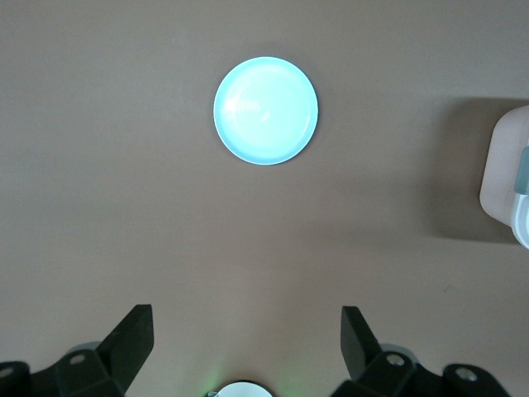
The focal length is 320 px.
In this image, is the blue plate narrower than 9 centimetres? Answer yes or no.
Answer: no
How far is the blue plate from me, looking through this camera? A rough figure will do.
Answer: ~58 centimetres
